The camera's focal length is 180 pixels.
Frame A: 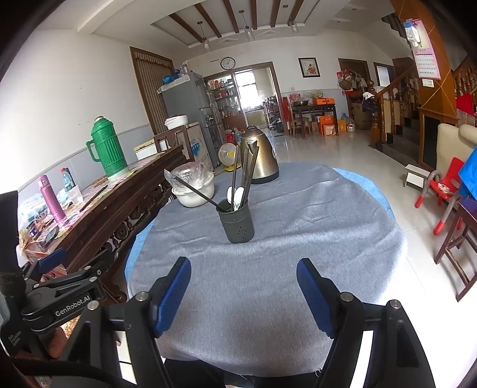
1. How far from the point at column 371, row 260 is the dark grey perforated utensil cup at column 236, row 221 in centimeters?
approximately 32.4 centimetres
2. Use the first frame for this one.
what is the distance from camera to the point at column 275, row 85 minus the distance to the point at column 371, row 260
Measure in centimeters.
approximately 345.9 centimetres
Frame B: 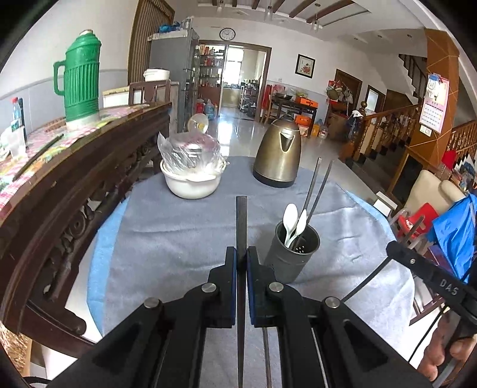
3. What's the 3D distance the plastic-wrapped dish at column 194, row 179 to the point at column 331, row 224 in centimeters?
approximately 39.9 centimetres
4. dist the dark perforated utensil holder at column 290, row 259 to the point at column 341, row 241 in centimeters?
approximately 24.8 centimetres
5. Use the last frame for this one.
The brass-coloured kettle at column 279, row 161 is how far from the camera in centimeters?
approximately 55.2 centimetres
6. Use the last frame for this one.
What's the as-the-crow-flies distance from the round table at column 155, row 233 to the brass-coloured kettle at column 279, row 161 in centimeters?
approximately 41.0 centimetres
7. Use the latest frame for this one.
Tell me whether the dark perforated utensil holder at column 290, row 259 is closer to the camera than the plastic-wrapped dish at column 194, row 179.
yes
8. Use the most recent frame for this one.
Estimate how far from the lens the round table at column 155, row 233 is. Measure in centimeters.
approximately 37.3 centimetres
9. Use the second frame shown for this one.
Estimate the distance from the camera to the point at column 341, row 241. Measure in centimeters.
approximately 42.9 centimetres
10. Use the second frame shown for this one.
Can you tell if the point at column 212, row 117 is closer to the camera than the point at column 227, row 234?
no
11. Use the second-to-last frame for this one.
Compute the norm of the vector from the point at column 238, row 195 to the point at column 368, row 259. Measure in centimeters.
approximately 34.4 centimetres
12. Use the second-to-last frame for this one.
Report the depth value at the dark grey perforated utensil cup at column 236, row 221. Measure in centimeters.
approximately 43.3 centimetres
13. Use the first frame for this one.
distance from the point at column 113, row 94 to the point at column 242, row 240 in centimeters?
approximately 233.9 centimetres
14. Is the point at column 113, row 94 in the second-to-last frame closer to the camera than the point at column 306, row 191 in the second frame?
no
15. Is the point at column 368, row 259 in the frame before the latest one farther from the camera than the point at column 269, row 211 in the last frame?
no
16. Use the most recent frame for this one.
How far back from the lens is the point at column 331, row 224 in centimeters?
approximately 48.3 centimetres
